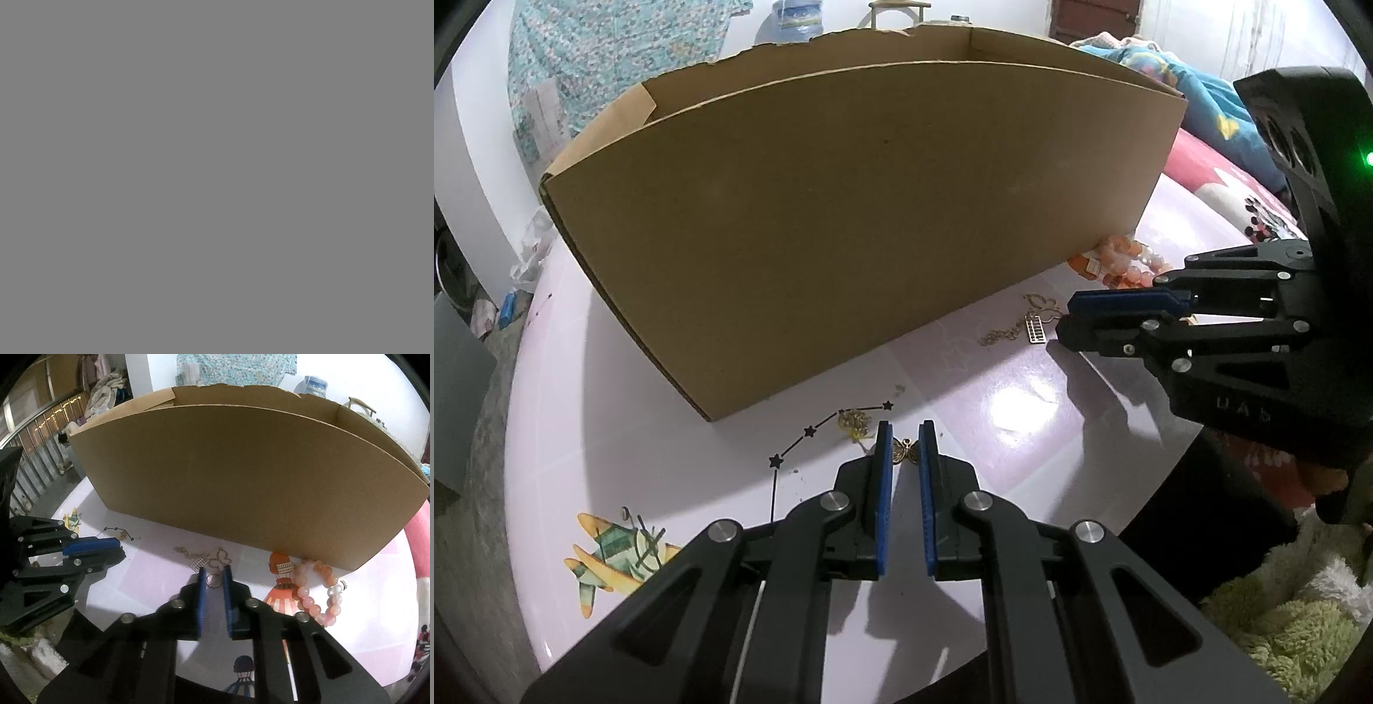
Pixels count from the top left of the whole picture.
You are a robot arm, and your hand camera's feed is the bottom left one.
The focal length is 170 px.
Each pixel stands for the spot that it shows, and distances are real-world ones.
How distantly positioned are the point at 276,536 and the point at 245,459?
66 millimetres

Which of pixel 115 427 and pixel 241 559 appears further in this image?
pixel 241 559

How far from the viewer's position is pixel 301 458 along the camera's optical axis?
2.45 inches

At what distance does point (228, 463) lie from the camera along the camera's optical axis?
8.0 cm

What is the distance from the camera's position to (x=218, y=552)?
0.14 metres

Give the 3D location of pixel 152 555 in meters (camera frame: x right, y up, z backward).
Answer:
(-0.057, -0.022, -0.146)

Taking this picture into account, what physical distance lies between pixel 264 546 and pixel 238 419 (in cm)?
10.5

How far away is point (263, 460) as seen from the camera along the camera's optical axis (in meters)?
0.07

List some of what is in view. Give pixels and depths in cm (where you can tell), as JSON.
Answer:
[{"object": "pink bead bracelet", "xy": [320, 591]}, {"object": "balloon", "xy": [280, 582], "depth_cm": 12.3}]

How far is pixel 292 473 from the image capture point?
0.233 ft

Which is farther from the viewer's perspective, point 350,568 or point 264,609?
point 350,568

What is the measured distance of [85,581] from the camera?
0.13m

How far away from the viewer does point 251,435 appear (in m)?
0.06

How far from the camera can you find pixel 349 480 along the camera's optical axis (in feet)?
0.19

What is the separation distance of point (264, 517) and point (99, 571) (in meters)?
0.14

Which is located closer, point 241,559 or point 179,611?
point 179,611

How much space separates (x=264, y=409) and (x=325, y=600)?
0.465ft

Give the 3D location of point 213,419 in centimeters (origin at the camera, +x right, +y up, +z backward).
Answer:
(0.0, 4.9, -6.1)
